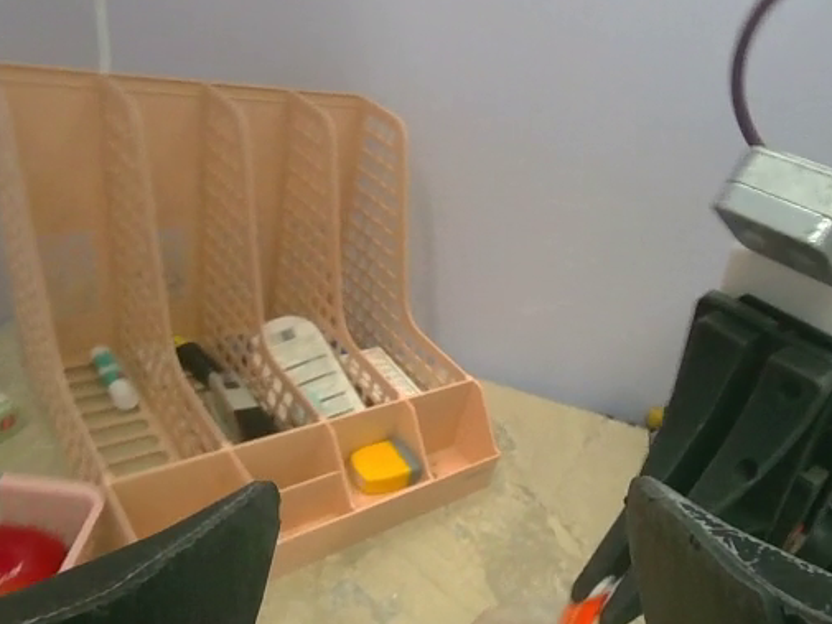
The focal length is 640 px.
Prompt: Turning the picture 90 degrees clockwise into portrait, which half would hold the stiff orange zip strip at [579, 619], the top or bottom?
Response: Bottom

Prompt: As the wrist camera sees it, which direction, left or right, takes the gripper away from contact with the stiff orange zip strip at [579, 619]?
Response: Left

